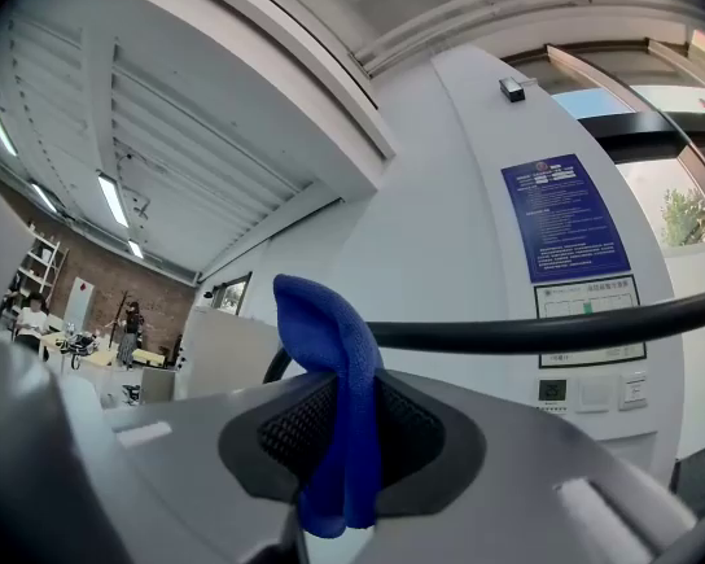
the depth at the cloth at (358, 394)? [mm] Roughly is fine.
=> 97 mm
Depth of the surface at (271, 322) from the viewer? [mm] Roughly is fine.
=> 1297 mm
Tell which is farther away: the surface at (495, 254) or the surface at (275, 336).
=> the surface at (275, 336)
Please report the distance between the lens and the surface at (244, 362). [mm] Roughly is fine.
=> 886 mm
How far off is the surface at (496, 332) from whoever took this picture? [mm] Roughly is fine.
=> 117 mm
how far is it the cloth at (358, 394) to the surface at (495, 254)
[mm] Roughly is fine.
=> 611 mm
